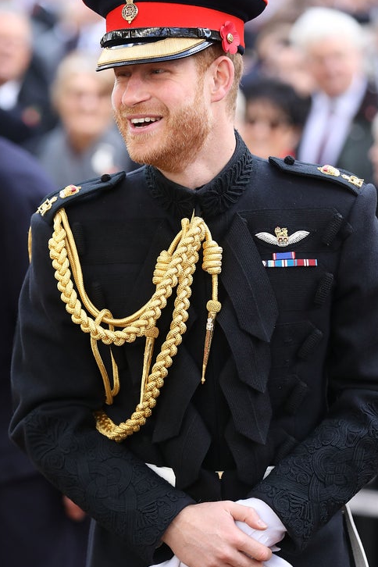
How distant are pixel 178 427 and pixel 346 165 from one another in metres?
7.73

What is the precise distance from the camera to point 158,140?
194 inches

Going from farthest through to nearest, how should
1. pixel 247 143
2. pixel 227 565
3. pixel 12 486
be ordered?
pixel 247 143 > pixel 12 486 > pixel 227 565

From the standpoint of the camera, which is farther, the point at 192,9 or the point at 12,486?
the point at 12,486

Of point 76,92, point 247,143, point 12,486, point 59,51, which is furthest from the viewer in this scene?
point 59,51

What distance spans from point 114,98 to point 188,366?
1.92 feet

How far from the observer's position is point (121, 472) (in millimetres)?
5041

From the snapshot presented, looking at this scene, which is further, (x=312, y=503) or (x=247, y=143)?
(x=247, y=143)

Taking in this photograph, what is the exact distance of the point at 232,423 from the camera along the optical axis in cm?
506

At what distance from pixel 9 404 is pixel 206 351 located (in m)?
2.86

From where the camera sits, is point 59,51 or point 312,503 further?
point 59,51

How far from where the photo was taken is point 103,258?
17.1 ft

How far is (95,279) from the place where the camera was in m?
5.22

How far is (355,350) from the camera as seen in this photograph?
506 cm

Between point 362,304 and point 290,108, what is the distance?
20.0ft

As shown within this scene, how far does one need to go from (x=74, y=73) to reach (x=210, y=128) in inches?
340

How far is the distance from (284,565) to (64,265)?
2.59 ft

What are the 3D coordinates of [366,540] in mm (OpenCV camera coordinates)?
(780, 1129, 10644)

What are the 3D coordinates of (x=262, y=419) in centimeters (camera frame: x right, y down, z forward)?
(15, 28, 503)

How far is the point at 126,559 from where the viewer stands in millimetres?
5235

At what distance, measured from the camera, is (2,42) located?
16897mm

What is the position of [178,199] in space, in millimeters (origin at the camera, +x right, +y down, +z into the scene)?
(-22, -179, 5177)

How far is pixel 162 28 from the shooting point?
4901 mm
